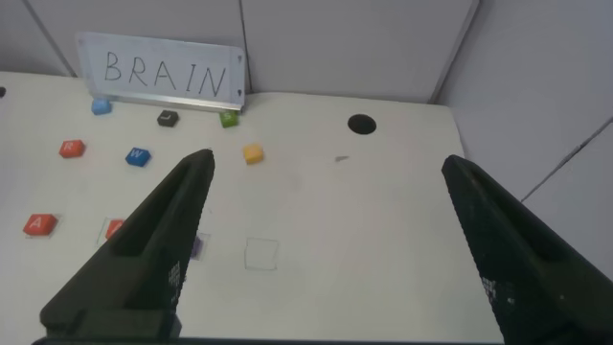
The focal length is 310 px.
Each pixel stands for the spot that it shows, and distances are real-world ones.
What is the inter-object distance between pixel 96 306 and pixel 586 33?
0.51 meters

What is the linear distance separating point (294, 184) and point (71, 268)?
0.36 metres

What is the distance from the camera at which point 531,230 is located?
0.09 metres

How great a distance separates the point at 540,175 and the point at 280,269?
1.280 ft

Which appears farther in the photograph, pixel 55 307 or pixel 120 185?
pixel 120 185

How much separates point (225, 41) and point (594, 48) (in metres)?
0.56

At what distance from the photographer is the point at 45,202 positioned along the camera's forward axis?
0.51 metres

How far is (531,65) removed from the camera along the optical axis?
445 millimetres

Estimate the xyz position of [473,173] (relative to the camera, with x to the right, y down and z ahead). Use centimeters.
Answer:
(6.0, -0.1, 11.0)

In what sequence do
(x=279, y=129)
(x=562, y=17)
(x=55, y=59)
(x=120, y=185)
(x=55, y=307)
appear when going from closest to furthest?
(x=55, y=307) < (x=562, y=17) < (x=120, y=185) < (x=279, y=129) < (x=55, y=59)

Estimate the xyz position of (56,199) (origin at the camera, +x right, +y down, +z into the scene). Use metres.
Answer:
(-0.414, 0.040, 0.515)

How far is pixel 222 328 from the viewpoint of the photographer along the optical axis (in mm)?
410

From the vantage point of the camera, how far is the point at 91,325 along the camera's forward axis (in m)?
0.06

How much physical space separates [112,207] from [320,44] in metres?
0.47

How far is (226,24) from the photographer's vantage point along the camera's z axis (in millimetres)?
576

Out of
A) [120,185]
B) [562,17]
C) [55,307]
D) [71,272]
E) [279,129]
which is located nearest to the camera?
[55,307]

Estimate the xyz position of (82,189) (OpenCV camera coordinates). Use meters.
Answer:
(-0.381, 0.023, 0.529)

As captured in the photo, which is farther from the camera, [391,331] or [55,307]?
[391,331]

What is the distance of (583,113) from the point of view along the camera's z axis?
14.27 inches

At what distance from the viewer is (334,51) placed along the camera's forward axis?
0.61 m

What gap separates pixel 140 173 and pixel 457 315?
55.5 centimetres

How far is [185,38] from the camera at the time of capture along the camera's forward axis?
1.979ft

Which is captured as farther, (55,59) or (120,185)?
(55,59)
